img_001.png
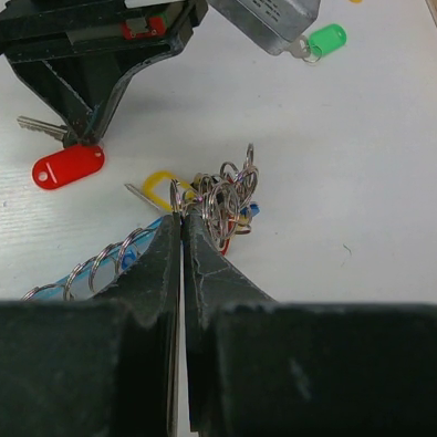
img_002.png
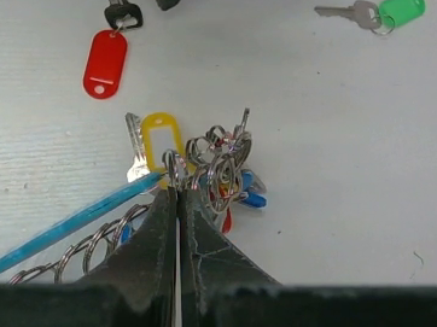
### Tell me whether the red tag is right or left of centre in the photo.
Left

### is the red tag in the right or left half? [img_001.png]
Left

